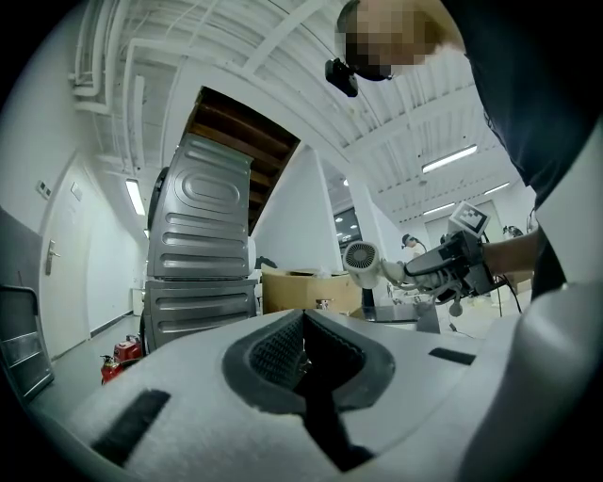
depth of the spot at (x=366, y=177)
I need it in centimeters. 275.7 centimeters.
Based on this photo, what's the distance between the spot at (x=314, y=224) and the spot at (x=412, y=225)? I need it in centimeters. 544.4 centimeters.
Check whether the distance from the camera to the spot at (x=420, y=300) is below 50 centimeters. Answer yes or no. No.
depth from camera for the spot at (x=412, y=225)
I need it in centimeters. 486.5 centimeters.
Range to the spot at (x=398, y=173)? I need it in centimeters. 261.0 centimeters.
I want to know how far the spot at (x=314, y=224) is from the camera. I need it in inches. 60.0 inches.
